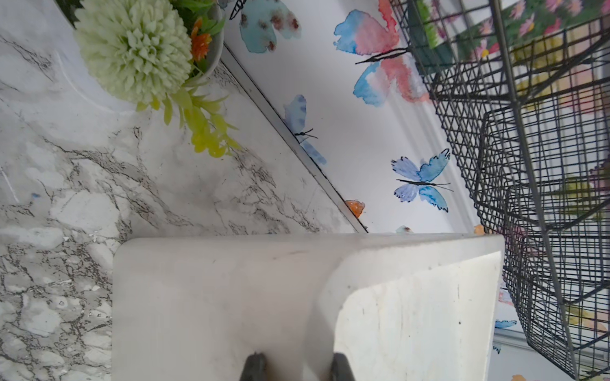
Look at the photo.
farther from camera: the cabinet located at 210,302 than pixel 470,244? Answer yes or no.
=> no
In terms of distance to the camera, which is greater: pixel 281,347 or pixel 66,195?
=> pixel 66,195
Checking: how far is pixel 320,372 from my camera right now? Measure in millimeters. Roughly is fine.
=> 79
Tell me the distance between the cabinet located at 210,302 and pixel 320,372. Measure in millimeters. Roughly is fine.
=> 63
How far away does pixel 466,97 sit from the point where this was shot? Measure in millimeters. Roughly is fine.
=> 189
